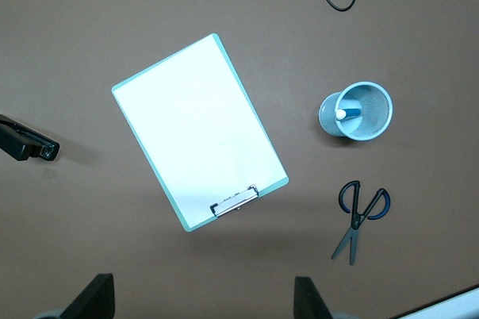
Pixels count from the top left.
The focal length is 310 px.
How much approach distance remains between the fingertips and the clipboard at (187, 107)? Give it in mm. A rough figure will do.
426 millimeters.
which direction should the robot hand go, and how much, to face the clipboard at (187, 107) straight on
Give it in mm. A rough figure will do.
Left by 59 millimeters and up by 132 millimeters.
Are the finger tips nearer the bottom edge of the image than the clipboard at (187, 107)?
Yes.
